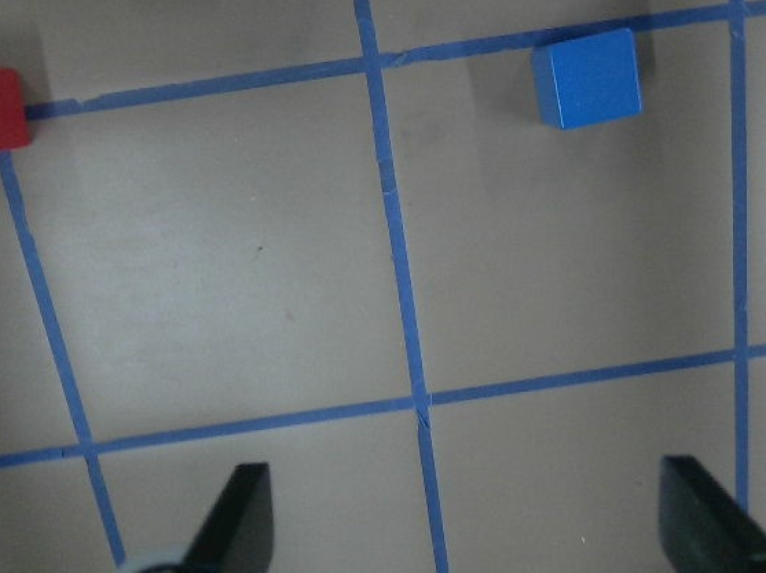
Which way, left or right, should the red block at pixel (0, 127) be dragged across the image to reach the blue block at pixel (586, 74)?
right
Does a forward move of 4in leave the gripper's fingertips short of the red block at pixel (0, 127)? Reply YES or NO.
YES
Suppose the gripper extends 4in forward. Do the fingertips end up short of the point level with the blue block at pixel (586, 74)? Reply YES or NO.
YES
